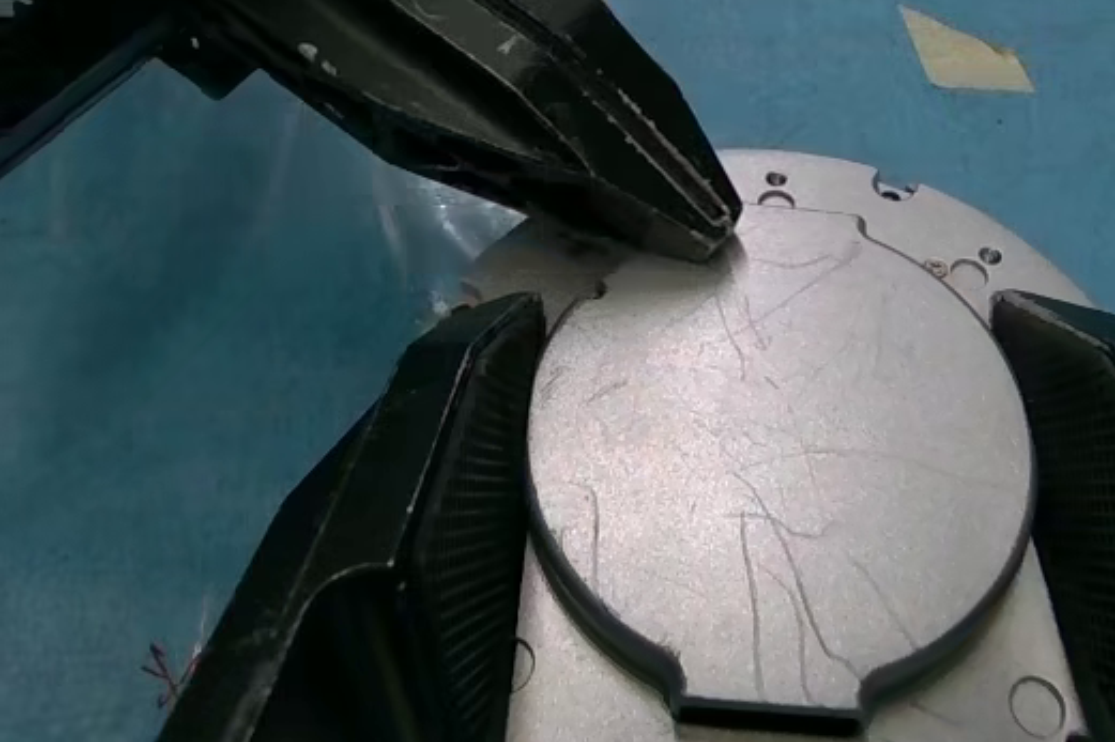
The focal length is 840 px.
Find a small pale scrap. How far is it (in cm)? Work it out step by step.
Location: (959, 63)
Endpoints: (911, 42), (1030, 91)
Apparent span = √((1030 - 911)² + (91 - 42)²) = 129 px
Actual span ≈ 2.9 cm
Depth = focal length · actual span / apparent span = 840 · 2.9 / 129 = 18.9 cm
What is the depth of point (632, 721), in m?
0.07
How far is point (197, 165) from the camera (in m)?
0.16
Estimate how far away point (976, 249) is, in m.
0.11
